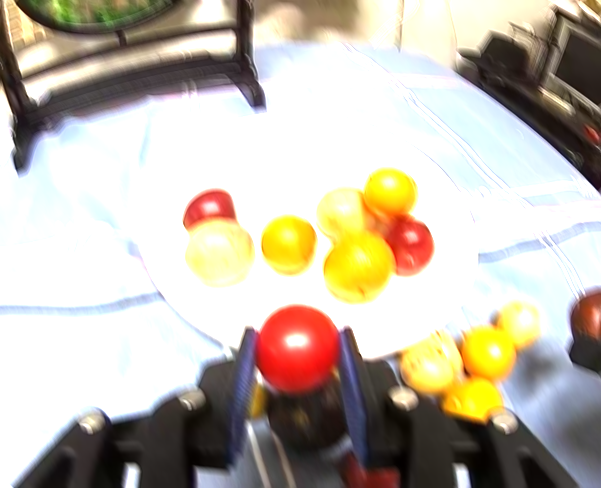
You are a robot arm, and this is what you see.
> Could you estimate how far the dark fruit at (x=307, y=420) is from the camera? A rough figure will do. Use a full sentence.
The camera is separated from the dark fruit at (x=307, y=420) by 149 millimeters.
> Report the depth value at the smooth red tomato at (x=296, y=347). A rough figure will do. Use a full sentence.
The estimated depth of the smooth red tomato at (x=296, y=347) from the camera is 101 millimeters.
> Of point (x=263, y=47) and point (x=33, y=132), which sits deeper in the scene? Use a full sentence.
Between point (x=263, y=47) and point (x=33, y=132), the one lying at greater depth is point (x=263, y=47).
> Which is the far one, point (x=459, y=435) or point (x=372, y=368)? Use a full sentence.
Of point (x=459, y=435) and point (x=372, y=368), the more distant from the viewpoint is point (x=372, y=368).
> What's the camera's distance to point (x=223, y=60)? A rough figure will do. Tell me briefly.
The depth at point (x=223, y=60) is 422 millimeters.
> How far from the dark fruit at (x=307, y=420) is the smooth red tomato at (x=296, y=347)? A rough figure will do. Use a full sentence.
The smooth red tomato at (x=296, y=347) and the dark fruit at (x=307, y=420) sit about 73 millimeters from each other.
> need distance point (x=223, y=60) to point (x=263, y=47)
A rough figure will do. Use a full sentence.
The direct distance between point (x=223, y=60) and point (x=263, y=47) works out to 203 millimeters.
